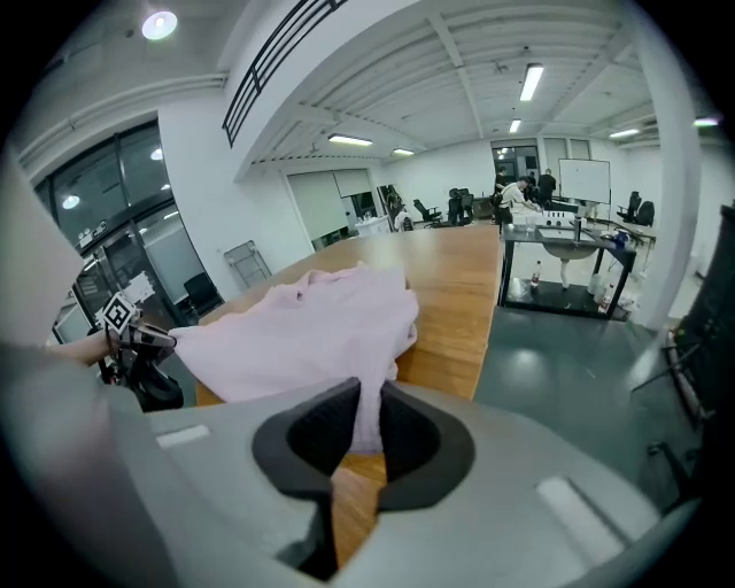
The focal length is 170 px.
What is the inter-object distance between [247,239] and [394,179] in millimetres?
5631

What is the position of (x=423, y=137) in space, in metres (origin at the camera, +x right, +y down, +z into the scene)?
(1.553, -4.533, 3.827)

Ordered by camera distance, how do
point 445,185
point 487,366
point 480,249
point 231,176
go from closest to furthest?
point 480,249, point 487,366, point 231,176, point 445,185

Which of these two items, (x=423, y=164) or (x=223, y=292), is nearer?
(x=223, y=292)

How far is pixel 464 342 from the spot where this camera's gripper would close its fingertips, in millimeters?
165

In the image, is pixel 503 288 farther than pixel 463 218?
No

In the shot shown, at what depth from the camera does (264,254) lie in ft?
10.93

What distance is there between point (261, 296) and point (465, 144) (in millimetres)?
6811

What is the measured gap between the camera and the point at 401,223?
4.37 meters

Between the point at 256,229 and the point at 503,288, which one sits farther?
the point at 256,229

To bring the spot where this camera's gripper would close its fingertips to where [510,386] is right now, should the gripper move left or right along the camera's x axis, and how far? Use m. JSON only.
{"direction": "right", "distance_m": 0.786}

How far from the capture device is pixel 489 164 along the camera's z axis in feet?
13.02

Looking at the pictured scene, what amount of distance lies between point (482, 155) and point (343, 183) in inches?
178.58

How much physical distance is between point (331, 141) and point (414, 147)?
309.0cm

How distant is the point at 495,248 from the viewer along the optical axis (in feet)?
1.36

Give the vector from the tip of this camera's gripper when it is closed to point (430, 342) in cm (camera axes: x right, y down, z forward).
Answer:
(9.0, 1.3, 11.8)

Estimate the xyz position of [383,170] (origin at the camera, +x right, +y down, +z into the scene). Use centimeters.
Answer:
(55.7, -501.0, 608.6)

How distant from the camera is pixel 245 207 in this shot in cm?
286.4

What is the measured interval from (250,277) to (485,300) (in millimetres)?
3826

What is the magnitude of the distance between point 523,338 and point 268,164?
502.7 centimetres

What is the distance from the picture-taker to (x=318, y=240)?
4569mm

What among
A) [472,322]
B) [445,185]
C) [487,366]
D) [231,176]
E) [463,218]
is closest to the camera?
[472,322]

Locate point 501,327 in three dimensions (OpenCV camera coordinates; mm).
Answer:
(959, 242, 1065)

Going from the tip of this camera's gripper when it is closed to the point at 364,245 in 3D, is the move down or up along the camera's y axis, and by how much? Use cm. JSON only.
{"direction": "up", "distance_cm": 29.6}

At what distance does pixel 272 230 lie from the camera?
3400mm

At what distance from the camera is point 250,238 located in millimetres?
3064

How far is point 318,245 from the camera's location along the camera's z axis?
4587mm
